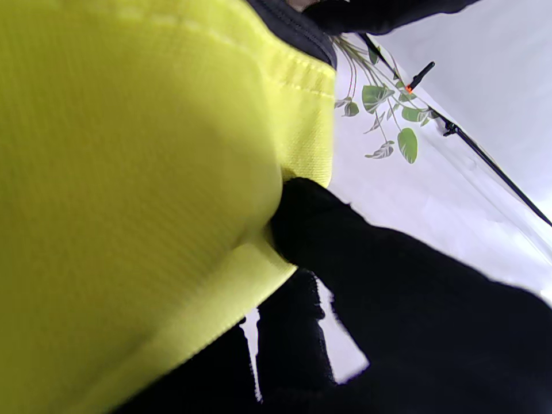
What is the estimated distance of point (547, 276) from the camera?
36.38 inches

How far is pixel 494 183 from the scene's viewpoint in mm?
1012

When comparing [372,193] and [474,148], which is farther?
[474,148]

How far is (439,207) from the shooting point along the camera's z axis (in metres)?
0.866

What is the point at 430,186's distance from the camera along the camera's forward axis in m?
0.888

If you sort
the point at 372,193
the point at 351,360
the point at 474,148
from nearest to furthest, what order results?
the point at 351,360 < the point at 372,193 < the point at 474,148

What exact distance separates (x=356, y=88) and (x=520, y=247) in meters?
0.621

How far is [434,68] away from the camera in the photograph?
0.956 m

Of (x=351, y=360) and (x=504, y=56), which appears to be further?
(x=504, y=56)

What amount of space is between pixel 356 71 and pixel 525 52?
15.48 inches

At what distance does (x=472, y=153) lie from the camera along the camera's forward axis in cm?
102.6

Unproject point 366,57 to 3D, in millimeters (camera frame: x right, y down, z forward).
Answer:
(266, -448, 973)

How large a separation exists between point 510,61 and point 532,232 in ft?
1.554

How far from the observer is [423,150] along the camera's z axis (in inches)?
37.32

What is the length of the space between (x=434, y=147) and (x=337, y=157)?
1.191 ft

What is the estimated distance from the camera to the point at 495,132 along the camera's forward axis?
3.207 ft

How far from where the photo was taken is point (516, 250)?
0.914 metres

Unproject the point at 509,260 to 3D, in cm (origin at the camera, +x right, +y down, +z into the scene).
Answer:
(59.8, 13.9, 88.6)

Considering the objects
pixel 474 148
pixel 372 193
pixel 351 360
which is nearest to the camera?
pixel 351 360

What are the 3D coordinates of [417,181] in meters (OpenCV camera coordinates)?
(0.366, -0.066, 0.876)

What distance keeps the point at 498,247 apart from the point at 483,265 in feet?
0.315

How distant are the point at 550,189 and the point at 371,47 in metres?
0.663
